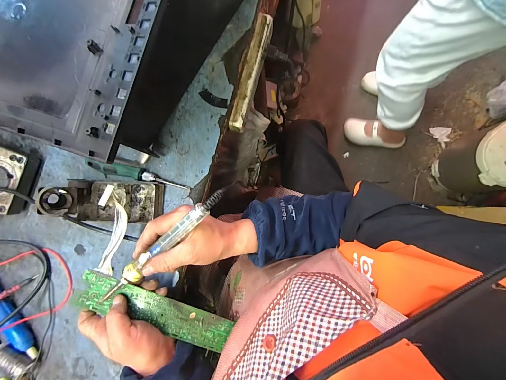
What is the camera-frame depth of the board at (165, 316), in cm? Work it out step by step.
Opposite edges: (82, 283), (227, 337)
Physical span across the line of sight ≈ 23.6 cm
Apparent span = √((227 - 82)² + (337 - 283)²) = 155 px
Focal length ≈ 240 px
Depth = focal length × physical span / apparent span = 240 × 23.6 / 155 = 36.5 cm
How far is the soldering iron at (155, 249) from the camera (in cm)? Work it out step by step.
Opposite edges: (103, 302), (219, 189)
Physical span across the line of sight ≈ 21.9 cm
Apparent span = √((219 - 103)² + (302 - 189)²) = 162 px
Depth = focal length × physical span / apparent span = 240 × 21.9 / 162 = 32.4 cm
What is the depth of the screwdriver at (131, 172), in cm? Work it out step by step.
Opposite edges: (91, 168), (188, 186)
Physical span across the line of sight ≈ 16.9 cm
Apparent span = √((188 - 91)² + (186 - 168)²) = 99 px
Depth = focal length × physical span / apparent span = 240 × 16.9 / 99 = 41.0 cm
